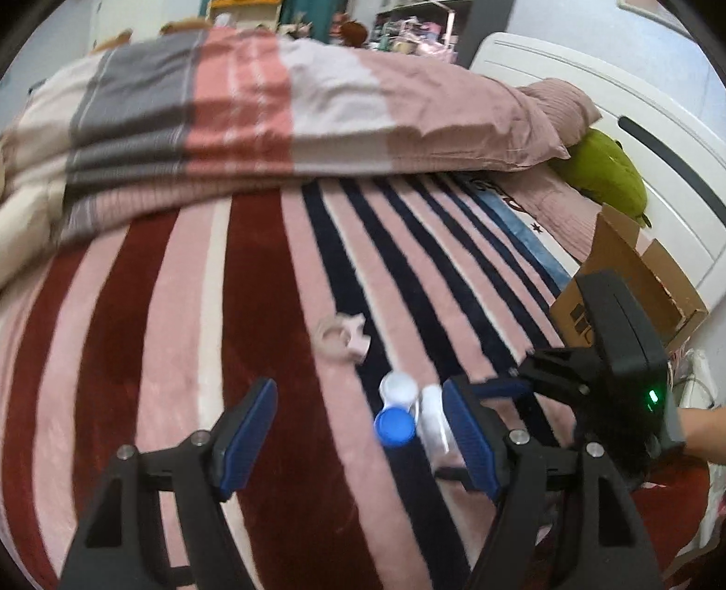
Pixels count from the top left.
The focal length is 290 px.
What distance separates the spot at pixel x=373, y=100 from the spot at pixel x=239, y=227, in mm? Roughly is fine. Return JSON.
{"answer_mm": 296}
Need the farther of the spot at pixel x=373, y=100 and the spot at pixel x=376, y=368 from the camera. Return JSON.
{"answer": "spot at pixel x=373, y=100"}
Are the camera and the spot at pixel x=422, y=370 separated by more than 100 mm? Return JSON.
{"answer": true}
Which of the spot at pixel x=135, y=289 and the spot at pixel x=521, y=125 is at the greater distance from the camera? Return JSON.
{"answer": "spot at pixel x=521, y=125"}
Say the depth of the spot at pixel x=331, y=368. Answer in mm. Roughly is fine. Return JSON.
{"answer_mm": 220}
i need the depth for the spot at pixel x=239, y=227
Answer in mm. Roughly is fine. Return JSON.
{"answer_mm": 320}
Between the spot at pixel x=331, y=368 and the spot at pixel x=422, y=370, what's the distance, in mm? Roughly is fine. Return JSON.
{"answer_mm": 79}
